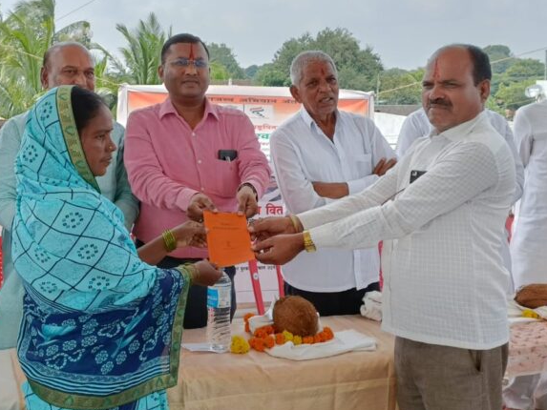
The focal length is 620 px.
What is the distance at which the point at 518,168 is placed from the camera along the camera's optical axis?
4.28 m

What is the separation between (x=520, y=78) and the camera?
32850 millimetres

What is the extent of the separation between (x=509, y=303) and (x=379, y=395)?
46.7 inches

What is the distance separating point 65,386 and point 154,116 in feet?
5.75

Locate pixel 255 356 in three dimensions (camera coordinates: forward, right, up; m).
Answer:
(2.73, -0.08, -0.64)

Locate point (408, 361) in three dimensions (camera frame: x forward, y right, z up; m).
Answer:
(2.66, 0.54, -0.63)

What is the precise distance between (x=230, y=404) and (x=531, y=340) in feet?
4.96

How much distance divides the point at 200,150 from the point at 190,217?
18.4 inches

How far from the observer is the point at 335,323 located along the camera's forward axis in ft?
10.6

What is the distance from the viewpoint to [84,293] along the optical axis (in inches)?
72.2

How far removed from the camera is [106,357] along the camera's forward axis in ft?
6.36

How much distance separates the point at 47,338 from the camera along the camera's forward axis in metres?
1.91

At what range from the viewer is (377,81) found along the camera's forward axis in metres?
38.8

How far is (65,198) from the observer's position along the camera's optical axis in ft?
5.91

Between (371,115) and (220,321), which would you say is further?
(371,115)

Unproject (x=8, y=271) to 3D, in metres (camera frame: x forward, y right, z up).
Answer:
(2.84, -1.24, -0.31)

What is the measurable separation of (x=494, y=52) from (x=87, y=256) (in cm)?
3653

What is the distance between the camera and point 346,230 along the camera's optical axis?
264 cm

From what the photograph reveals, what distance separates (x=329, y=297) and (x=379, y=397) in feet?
2.68

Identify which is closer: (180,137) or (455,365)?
(455,365)

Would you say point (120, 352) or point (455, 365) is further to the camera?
point (455, 365)

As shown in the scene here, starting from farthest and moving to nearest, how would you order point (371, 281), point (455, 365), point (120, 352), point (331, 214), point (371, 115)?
point (371, 115)
point (371, 281)
point (331, 214)
point (455, 365)
point (120, 352)

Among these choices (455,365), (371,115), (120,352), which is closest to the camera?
(120,352)
